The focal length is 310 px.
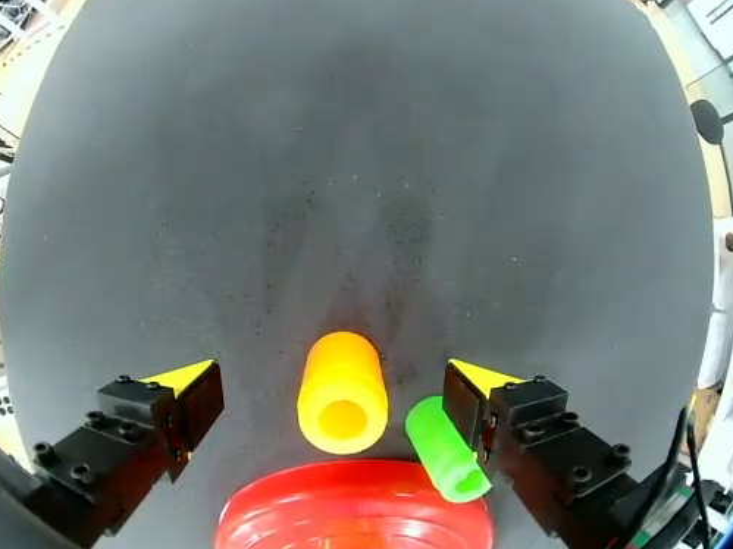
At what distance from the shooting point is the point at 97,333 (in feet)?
0.403

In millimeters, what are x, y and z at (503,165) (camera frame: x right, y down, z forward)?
(69, -53, 137)

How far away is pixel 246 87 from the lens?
12.7 centimetres

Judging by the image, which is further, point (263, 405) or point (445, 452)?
point (263, 405)

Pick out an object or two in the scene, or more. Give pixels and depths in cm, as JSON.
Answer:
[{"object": "orange-yellow cylinder", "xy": [342, 391], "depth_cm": 8.1}, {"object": "green cylinder", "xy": [448, 448], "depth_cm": 9.6}]

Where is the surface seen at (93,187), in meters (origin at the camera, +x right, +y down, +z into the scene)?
(-0.155, -0.048, 0.121)

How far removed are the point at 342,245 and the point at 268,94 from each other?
0.277 feet

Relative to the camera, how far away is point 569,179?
0.461 ft

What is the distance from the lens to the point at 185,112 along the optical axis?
4.91 inches

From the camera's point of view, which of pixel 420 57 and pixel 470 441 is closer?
pixel 470 441

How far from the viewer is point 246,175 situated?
128 millimetres

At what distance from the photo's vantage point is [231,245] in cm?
12.8

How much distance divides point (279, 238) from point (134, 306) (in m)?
0.086

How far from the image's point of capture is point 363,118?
5.18 inches

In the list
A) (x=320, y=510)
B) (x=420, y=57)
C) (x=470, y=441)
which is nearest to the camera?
(x=470, y=441)

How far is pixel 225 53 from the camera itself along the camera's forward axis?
125 mm

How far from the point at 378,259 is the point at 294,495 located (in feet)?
0.383
